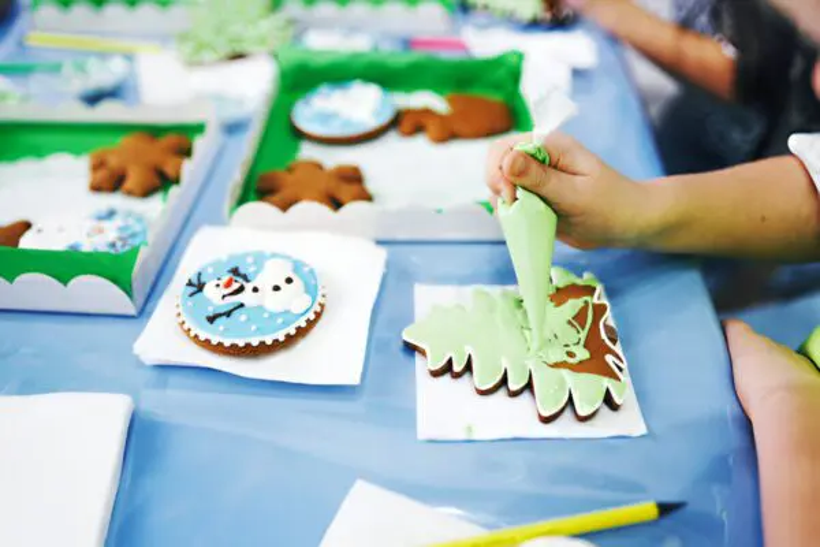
Which is nearer to us in this shot, the white paper napkin at (312, 350) or the yellow pencil at (89, 43)? Answer in a sentence. Measured from the camera, the closer of the white paper napkin at (312, 350) and the yellow pencil at (89, 43) is the white paper napkin.
Is the piping bag nearer the camera than the green paper tray at (387, 77) is? yes
Tell me the distance from the viewpoint to the spot at pixel (712, 338). Roughly is fine. Answer in a sentence. In this image, the depth of the spot at pixel (712, 338) is roughly 27 in.
Please tell me the depth of the round cookie with blue icing at (250, 304) as seen from the camera. Roughly is fine. Answer in a sentence. Relative to the camera, the round cookie with blue icing at (250, 304) sits at a depth of 26 in.
How far off is the spot at pixel (796, 281) from whoever took this picture? Roughly is fine. Answer in a sentence. The image puts the spot at pixel (796, 281) at a depth of 37 in.
